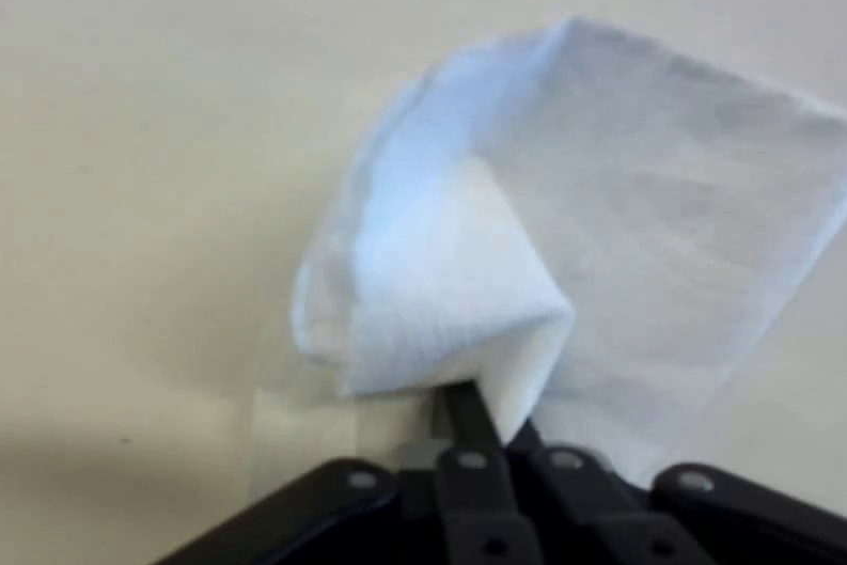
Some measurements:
(1) will need to grip the napkin, how wide is it
Answer in cm. Tell me briefly.
Solution: 9.9 cm, roughly.
(2) For this image, determine the depth of the napkin. Answer in cm. Tell me briefly.
Solution: About 16.1 cm.
